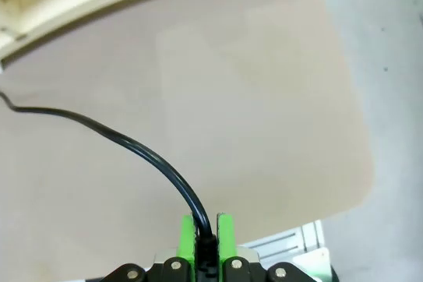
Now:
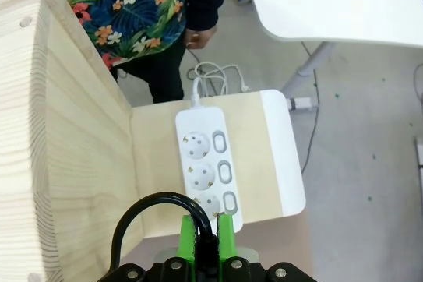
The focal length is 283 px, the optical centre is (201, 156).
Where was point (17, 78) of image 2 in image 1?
out of view
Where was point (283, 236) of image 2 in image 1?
out of view
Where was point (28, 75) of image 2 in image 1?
out of view
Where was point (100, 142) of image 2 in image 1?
out of view
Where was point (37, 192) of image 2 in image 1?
out of view
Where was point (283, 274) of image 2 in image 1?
on the gripper
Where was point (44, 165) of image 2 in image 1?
out of view
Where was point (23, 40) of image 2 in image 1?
out of view
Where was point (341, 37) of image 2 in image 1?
out of view
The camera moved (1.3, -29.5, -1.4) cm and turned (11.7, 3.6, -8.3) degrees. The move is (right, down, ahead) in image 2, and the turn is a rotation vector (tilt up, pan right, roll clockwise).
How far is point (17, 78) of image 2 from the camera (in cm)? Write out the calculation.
Same point in image 1: out of view, so can't triangulate
Depth: about 12.6 cm
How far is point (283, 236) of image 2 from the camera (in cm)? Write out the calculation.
Same point in image 1: out of view, so can't triangulate
Depth: about 45.6 cm
